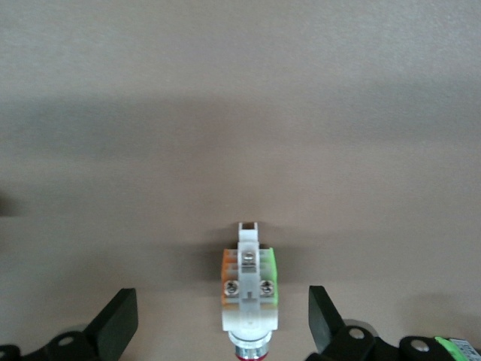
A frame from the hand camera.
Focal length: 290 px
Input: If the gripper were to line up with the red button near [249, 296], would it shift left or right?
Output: right
